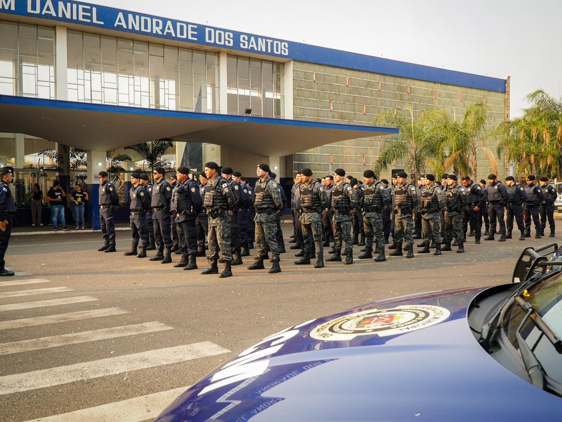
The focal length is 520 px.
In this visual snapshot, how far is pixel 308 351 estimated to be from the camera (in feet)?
6.99

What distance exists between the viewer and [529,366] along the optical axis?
166cm

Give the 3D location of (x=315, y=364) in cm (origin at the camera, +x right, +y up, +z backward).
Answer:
(13, -59, -196)

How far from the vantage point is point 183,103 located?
976 inches

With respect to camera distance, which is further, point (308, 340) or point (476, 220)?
point (476, 220)

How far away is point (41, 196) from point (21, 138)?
3130 millimetres

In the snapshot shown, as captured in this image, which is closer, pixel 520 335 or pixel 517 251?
pixel 520 335

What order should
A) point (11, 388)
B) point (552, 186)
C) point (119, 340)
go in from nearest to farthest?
1. point (11, 388)
2. point (119, 340)
3. point (552, 186)

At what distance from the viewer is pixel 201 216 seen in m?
11.8

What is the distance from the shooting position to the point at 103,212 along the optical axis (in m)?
13.4

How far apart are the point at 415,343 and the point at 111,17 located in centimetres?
2330

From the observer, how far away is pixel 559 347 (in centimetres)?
171

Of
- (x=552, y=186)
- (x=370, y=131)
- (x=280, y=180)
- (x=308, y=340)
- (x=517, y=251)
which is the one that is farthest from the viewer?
(x=280, y=180)

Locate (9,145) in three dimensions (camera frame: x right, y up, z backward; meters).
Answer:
(-12.31, 2.96, -23.27)

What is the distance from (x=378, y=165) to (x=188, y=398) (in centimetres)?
2946

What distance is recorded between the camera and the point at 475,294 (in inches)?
106

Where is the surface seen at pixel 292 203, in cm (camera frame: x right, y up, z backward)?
(33, 22, -1428)

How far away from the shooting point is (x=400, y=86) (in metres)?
33.3

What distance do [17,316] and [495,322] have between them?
6.19 m

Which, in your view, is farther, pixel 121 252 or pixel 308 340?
pixel 121 252

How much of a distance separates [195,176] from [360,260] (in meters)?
17.4

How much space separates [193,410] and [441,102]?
36.6m

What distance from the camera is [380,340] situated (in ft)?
6.81
